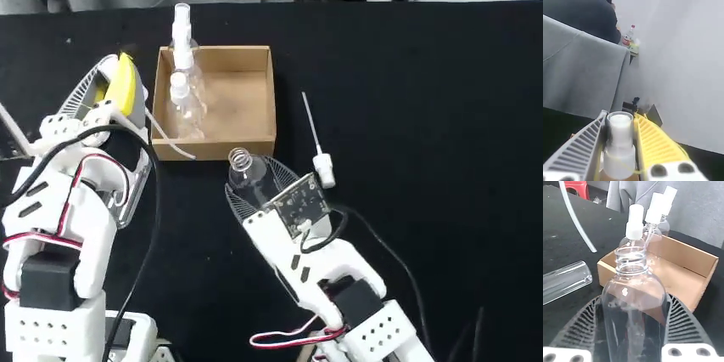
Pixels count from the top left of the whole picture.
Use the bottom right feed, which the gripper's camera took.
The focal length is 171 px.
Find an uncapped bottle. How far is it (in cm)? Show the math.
Position in the image: (554, 282)
Edges: (547, 273), (556, 298)
Size in the image = sqrt((556 - 547)^2 + (298 - 273)^2) = 27 px
Physical size ≈ 4.3 cm
Distance from the camera = focal length * physical size / size in the image = 171 * 4.3 / 27 = 27.2 cm
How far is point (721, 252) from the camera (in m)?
0.38
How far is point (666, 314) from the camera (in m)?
0.11
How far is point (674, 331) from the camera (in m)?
0.09
